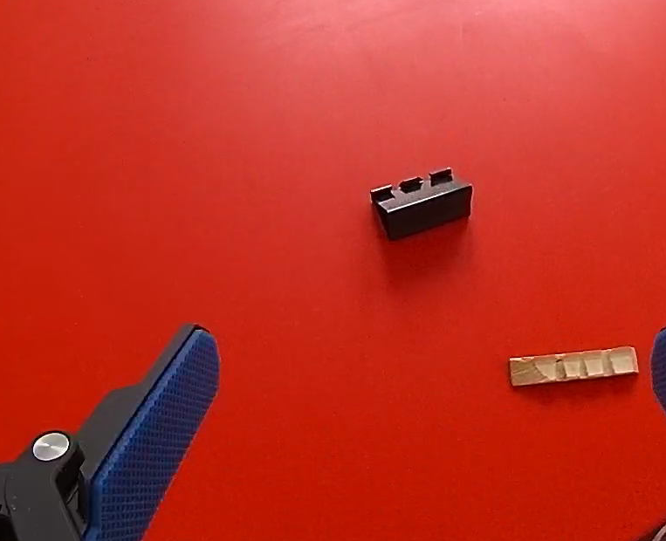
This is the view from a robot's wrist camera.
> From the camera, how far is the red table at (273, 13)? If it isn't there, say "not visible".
29.7 cm
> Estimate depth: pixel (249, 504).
19.6 cm
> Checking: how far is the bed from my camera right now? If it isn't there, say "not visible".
not visible
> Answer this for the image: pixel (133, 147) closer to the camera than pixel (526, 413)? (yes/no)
no
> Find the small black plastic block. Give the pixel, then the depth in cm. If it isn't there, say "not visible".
(422, 207), 22.7 cm
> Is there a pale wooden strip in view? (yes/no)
yes
